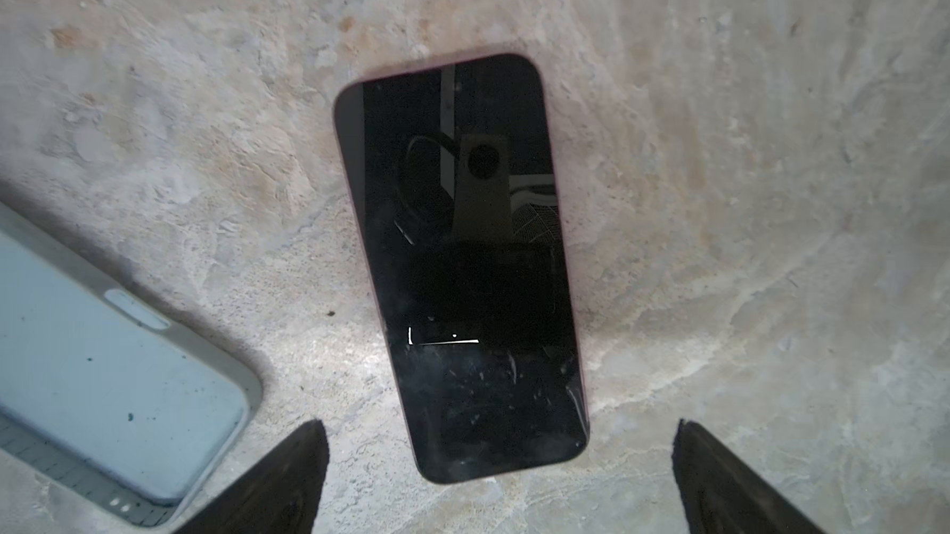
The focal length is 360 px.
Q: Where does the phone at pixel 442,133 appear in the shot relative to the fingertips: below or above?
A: Above.
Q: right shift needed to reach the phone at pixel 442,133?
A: No.
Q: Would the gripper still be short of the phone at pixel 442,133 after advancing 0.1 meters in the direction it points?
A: No.
